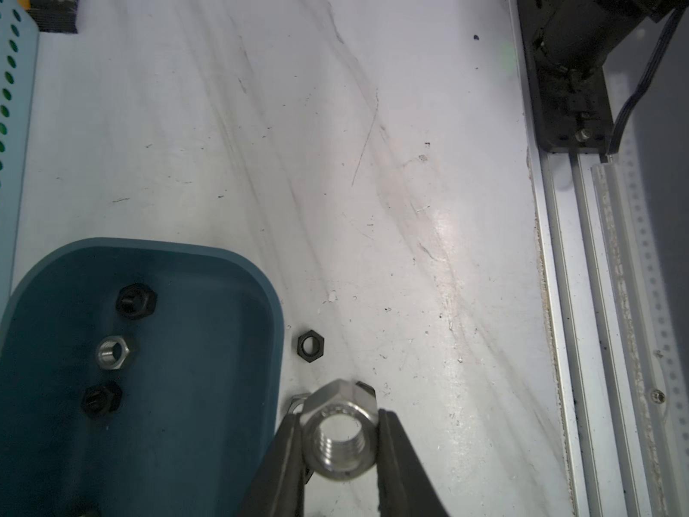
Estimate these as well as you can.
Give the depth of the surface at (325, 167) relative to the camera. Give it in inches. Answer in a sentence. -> By my estimate, the surface at (325, 167) is 10.1in from the camera.
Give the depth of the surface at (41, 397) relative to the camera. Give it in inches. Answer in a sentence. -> By my estimate, the surface at (41, 397) is 6.9in from the camera.
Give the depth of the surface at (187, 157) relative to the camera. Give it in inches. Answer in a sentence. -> By my estimate, the surface at (187, 157) is 9.6in from the camera.
